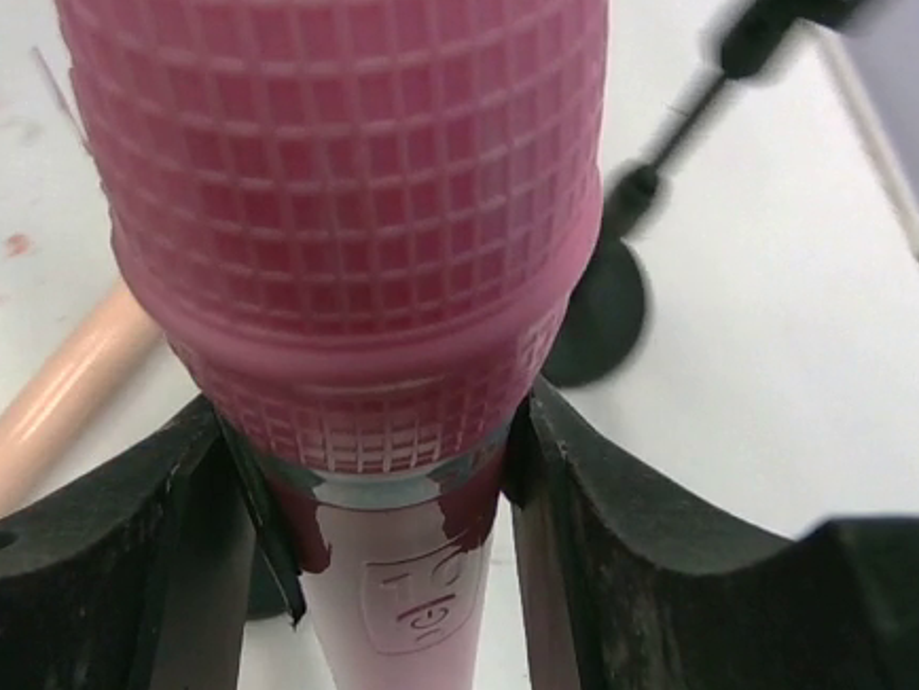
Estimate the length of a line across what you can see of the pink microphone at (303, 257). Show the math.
Real size ≈ 4.6 cm
Edges: (117, 257), (587, 257)
Apparent size = 587 − 117 = 470 px
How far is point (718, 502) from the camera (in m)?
0.46
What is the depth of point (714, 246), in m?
0.52
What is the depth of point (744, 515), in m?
0.46
